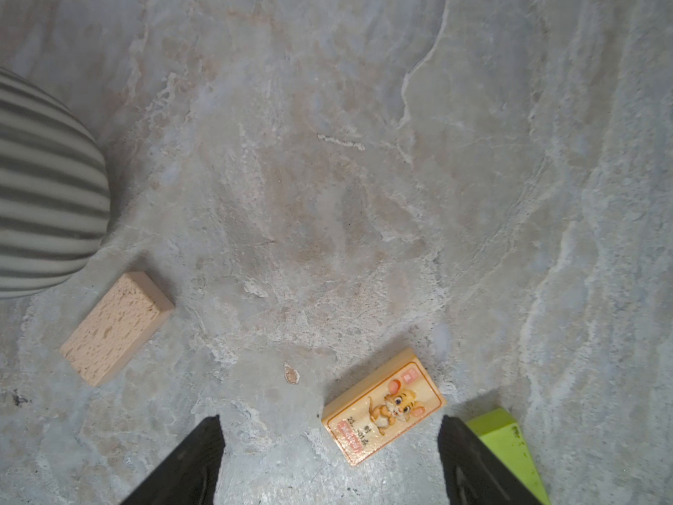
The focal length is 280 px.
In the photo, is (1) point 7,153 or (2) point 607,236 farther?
(2) point 607,236

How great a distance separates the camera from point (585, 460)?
0.152 metres

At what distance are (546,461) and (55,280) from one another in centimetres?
27.6

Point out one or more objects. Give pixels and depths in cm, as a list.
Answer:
- mug (18,184): 10.9 cm
- cartoon-printed tan block (384,406): 14.5 cm

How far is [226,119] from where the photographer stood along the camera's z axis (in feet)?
0.551

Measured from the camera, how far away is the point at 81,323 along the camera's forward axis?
0.508 feet

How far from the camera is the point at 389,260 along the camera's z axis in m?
0.161

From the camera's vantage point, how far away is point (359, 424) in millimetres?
145

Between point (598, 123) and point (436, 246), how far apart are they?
10.2 cm

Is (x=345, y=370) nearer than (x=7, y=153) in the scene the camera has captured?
No

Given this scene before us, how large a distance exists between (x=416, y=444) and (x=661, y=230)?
0.554 ft

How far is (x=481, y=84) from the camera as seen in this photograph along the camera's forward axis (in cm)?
16.1

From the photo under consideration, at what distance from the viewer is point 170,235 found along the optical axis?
0.550 feet

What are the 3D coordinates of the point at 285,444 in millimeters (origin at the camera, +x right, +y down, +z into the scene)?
(-30, 106, 160)

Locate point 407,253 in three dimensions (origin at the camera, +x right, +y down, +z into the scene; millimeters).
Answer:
(40, 1, 160)

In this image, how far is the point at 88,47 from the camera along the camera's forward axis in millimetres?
173

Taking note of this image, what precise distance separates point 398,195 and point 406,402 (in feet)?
0.341
